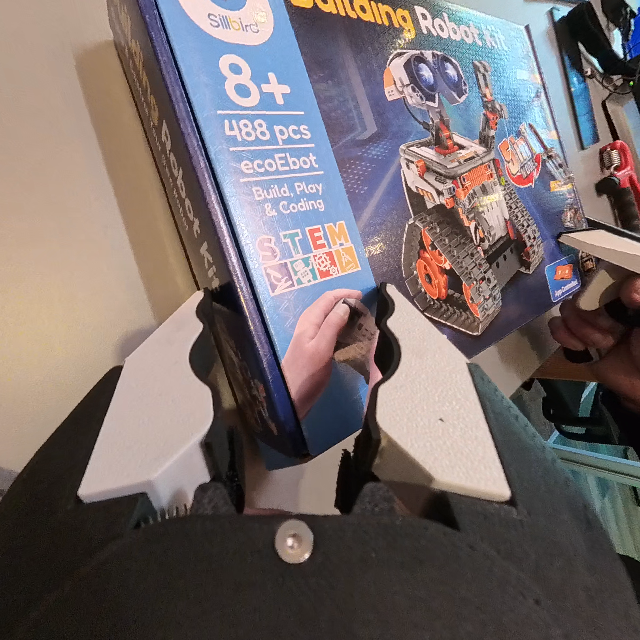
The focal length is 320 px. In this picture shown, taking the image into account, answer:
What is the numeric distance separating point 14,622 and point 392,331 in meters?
0.098

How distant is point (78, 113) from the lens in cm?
15.0

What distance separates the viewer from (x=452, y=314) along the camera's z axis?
0.591 ft

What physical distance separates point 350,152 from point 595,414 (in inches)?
73.19

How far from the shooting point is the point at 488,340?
197 mm

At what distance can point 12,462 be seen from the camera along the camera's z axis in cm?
12.7

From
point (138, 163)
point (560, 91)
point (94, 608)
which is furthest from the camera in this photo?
point (560, 91)

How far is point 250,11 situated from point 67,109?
0.099 m

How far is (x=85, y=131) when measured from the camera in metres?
0.151

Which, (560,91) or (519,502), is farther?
(560,91)

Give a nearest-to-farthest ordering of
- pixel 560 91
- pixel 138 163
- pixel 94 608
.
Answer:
pixel 94 608 → pixel 138 163 → pixel 560 91

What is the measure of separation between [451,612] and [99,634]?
0.046 m

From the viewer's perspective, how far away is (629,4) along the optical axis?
585 mm

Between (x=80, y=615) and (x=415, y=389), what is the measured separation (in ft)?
0.241

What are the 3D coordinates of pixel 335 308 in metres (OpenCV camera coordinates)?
(0.006, -0.005, 0.135)

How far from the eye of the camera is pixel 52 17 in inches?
5.74

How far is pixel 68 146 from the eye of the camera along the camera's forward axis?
0.480 feet

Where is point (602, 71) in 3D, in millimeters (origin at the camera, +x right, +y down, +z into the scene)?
(460, -408, 560)

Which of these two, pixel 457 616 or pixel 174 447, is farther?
pixel 174 447

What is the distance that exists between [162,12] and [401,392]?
0.156 meters

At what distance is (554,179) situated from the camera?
26.3cm

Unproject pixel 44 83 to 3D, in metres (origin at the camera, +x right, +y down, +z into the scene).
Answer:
(-0.132, -0.113, 0.143)
